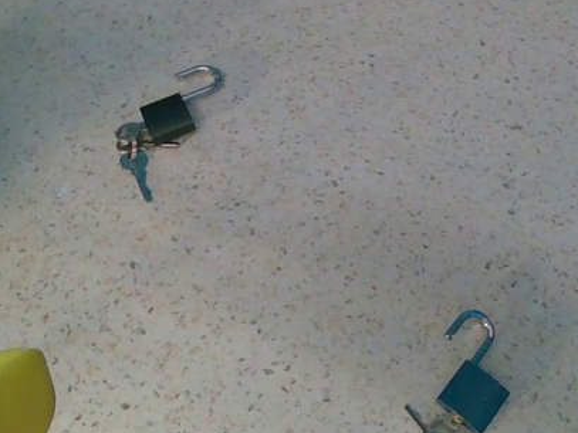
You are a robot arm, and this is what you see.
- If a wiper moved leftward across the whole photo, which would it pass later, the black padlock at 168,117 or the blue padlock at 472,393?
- The black padlock.
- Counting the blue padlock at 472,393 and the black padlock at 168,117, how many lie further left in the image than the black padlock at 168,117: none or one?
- None.
